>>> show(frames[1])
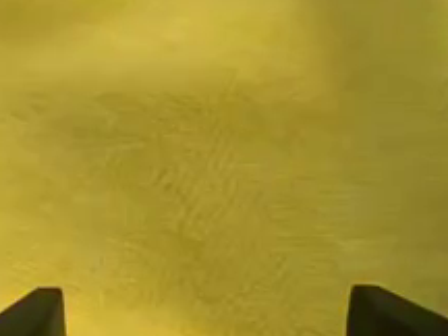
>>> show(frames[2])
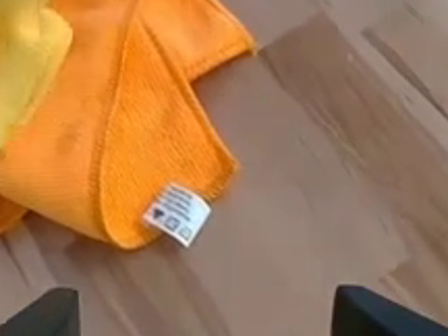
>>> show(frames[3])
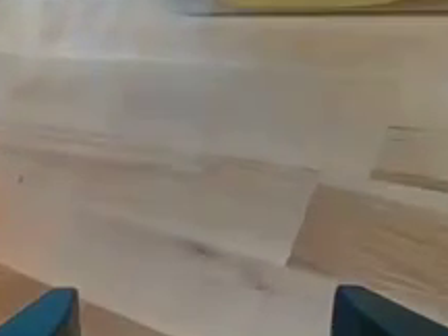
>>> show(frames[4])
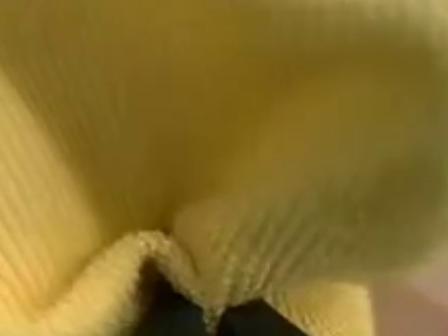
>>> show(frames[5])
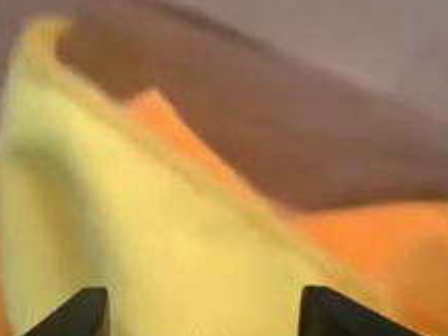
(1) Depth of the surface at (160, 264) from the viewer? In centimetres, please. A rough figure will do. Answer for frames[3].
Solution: 32 centimeters.
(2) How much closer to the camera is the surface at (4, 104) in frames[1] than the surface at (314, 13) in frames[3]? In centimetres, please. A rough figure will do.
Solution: 18 centimeters.
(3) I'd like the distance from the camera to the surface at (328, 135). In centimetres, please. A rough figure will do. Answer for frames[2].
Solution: 30 centimeters.
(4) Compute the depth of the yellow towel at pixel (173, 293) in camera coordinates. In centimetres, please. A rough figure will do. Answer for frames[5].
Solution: 17 centimeters.
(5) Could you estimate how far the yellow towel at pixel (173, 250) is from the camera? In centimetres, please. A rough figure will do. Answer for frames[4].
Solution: 10 centimeters.
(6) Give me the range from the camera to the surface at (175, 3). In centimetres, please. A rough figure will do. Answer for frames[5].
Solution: 20 centimeters.
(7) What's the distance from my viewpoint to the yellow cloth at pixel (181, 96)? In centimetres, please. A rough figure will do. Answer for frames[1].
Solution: 16 centimeters.
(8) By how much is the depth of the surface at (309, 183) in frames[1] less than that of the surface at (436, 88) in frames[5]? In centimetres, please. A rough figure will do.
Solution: 5 centimeters.
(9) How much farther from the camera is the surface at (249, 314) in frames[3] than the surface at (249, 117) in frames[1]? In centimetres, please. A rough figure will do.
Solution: 12 centimeters.
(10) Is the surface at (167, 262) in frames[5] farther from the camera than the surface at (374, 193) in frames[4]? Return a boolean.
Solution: True
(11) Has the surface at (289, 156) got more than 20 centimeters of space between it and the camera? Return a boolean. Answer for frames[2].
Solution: True
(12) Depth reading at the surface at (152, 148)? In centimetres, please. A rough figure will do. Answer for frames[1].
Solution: 16 centimeters.
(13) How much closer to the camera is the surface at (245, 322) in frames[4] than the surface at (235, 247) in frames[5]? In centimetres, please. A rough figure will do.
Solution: 9 centimeters.
